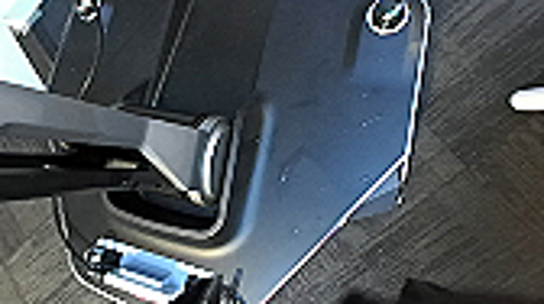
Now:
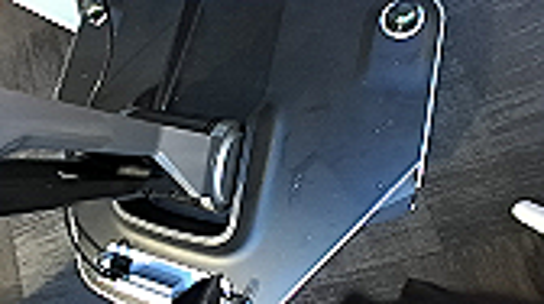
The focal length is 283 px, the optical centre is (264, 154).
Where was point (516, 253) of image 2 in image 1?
[532, 143]
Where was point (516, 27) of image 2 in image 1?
out of view
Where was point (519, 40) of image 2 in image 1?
out of view
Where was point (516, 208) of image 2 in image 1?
[514, 101]
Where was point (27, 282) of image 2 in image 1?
out of view
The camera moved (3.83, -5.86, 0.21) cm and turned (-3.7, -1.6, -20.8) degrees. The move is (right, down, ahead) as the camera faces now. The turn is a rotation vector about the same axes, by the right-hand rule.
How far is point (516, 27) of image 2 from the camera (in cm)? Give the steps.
Match in image 1: out of view, so can't triangulate
Depth ≈ 57.6 cm
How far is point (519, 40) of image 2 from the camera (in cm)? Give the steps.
Match in image 1: out of view, so can't triangulate
Depth ≈ 57.4 cm
